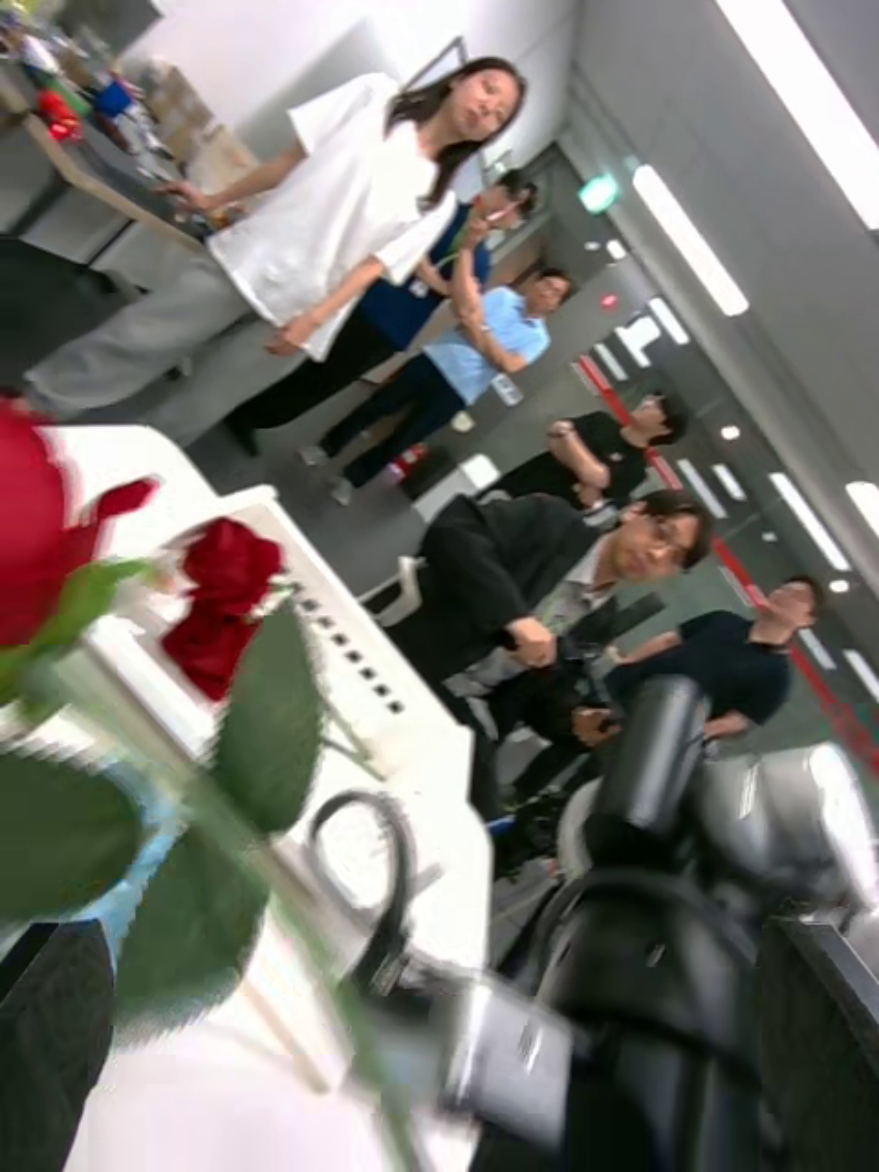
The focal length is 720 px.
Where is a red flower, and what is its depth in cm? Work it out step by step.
Position in the image: (229, 568)
Opposite edges: (190, 546), (266, 590)
Size in the image = sqrt((266 - 190)^2 + (590 - 546)^2) = 88 px
Actual size: about 7.6 cm
Distance from the camera = focal length * actual size / size in the image = 720 * 7.6 / 88 = 62.2 cm
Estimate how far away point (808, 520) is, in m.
5.11
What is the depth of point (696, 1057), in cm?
20.4
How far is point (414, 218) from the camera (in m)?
2.07
